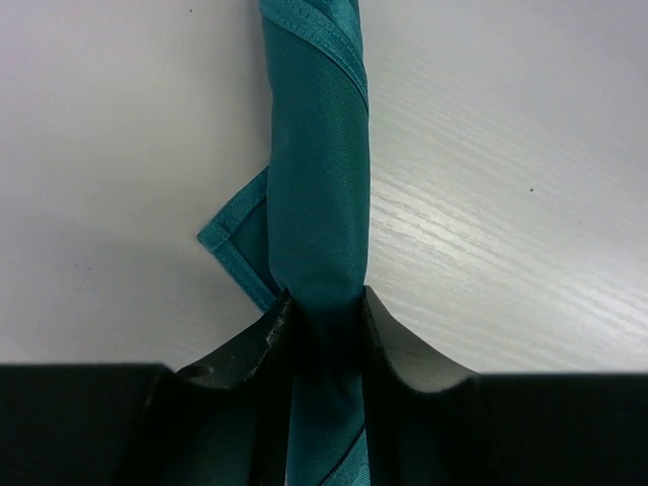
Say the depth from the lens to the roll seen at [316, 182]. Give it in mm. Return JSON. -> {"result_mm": 130}
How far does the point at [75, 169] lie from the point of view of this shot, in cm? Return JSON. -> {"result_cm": 13.8}
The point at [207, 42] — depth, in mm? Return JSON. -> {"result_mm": 144}
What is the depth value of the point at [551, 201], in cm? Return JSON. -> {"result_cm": 17.2}
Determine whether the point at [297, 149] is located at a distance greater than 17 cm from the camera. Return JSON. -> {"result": false}
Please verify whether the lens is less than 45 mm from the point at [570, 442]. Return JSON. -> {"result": true}
